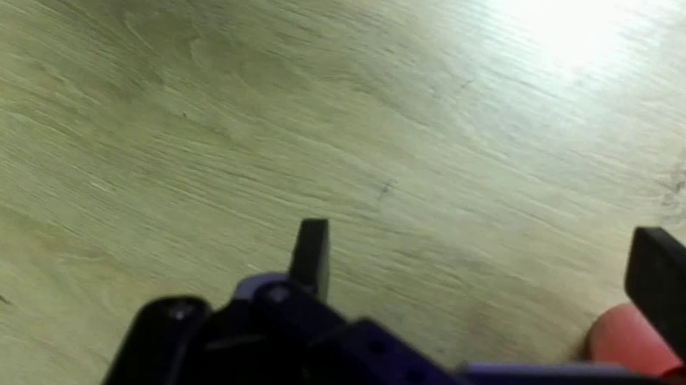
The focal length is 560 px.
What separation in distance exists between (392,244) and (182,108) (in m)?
0.155

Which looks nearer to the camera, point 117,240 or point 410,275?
point 410,275

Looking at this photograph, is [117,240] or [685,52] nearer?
[685,52]

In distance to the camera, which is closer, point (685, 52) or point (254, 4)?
point (685, 52)

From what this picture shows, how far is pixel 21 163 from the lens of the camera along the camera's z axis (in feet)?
1.248

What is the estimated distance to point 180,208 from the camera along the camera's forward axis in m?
0.356

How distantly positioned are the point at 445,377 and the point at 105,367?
0.348 metres

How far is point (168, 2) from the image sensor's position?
1.145 feet

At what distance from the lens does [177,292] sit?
14.49 inches

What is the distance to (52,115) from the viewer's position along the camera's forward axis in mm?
373

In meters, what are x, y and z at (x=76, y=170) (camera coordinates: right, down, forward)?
(-0.173, -0.014, 0.371)

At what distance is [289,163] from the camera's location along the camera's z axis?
1.105ft

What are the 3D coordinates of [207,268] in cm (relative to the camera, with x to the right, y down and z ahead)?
(-8.4, 4.8, 35.3)

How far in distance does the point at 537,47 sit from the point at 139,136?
24.6 centimetres

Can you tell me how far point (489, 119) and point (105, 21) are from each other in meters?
0.247

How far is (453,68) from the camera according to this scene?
12.24 inches

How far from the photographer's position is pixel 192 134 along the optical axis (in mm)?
351
